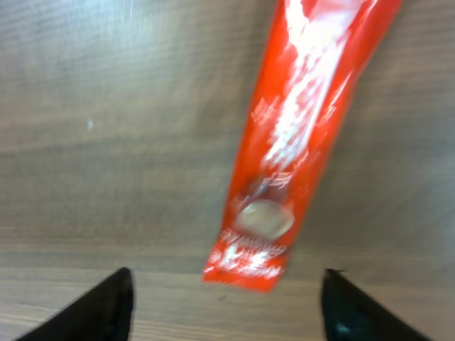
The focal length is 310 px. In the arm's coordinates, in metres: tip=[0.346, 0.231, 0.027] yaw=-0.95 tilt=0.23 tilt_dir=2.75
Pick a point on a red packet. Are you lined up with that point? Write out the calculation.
Red packet: at (328, 32)
Where the gripper would land: (245, 208)
Offset right in the picture ≈ 0.021 m
Offset up in the picture ≈ 0.069 m
Picture right, in the arm's axes = (cos(yaw), sin(yaw)) = (cos(-0.95), sin(-0.95)) = (0.582, -0.813)
Picture up, in the arm's axes = (-sin(yaw), cos(yaw)) = (0.813, 0.582)
Move = offset right * picture right + offset up * picture up = 0.021 * (0.582, -0.813) + 0.069 * (0.813, 0.582) = (0.068, 0.023) m
Target = tip + move = (0.346, 0.231) + (0.068, 0.023) = (0.414, 0.254) m
Distance to move = sqrt(0.068^2 + 0.023^2) = 0.072 m
Lined up (within 0.02 m)? 0.072 >= 0.02, so no
